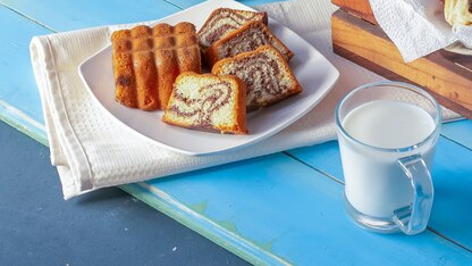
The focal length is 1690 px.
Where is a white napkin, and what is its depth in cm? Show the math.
Position in the image: (138, 157)
Edge pixels: (47, 130), (452, 113)
Apparent size = sqrt((452 - 47)**2 + (130 - 113)**2) = 405 px
Actual size ~ 33.4 cm
Depth = focal length * actual size / apparent size = 1690 * 33.4 / 405 = 139.4 cm
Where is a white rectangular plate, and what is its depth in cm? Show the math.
Position in the image: (207, 141)
Edge pixels: (93, 96), (334, 84)
Apparent size = sqrt((334 - 93)**2 + (96 - 84)**2) = 241 px
Actual size ~ 19.9 cm
Depth = focal length * actual size / apparent size = 1690 * 19.9 / 241 = 139.5 cm
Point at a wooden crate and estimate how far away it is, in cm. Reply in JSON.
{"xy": [462, 71], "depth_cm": 138.6}
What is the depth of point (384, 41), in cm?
143.7
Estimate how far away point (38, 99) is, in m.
1.441
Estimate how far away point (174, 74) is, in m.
1.409
